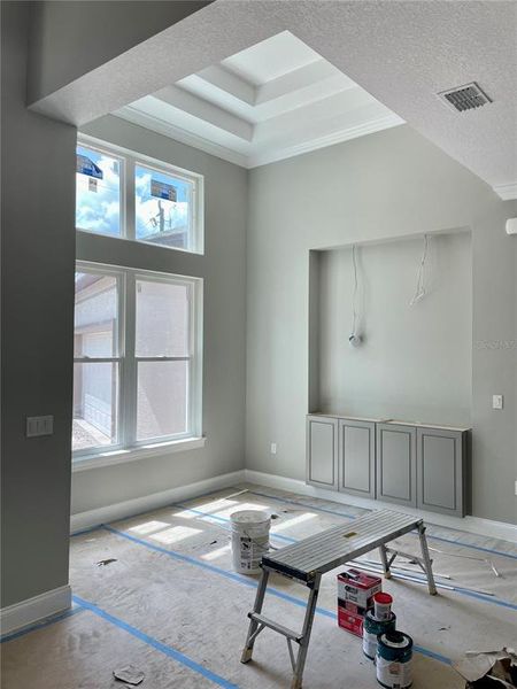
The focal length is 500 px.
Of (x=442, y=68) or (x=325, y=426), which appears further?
(x=325, y=426)

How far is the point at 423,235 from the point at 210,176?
229 cm

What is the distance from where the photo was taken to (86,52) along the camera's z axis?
2410mm

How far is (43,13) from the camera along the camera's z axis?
2.68m

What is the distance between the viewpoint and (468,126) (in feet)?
9.14

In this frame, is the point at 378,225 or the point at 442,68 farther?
the point at 378,225

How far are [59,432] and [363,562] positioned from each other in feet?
7.42

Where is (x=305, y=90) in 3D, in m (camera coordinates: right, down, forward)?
(0.43, -2.34, 4.63)

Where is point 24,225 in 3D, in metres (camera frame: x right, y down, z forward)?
(-1.26, -0.64, 2.71)

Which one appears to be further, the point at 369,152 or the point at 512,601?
the point at 369,152

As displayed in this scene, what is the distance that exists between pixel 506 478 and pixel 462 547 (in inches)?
26.0

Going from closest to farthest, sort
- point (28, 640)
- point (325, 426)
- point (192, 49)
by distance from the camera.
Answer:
point (192, 49)
point (28, 640)
point (325, 426)

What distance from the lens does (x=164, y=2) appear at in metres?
2.02

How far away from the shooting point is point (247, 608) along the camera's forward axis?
2.94m

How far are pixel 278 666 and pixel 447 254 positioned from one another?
356 centimetres

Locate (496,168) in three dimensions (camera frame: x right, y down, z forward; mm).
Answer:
(1655, -1224, 3490)

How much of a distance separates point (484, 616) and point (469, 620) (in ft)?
0.39

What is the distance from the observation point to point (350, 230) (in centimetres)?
493

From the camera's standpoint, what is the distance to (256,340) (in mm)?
5684

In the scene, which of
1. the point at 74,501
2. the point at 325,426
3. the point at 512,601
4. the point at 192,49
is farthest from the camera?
the point at 325,426

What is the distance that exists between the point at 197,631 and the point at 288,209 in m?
4.10

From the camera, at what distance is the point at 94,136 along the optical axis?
14.1 ft

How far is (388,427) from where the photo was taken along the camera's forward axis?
4.56 m
